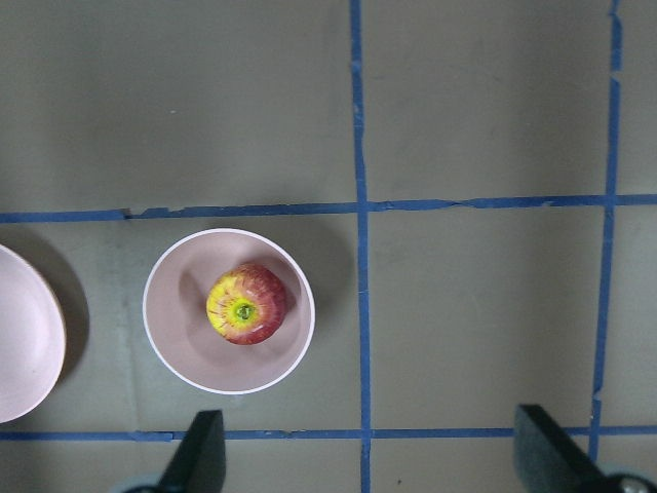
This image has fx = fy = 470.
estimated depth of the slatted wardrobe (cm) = No slatted wardrobe in view.
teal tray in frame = No.
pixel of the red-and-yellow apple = (247, 303)
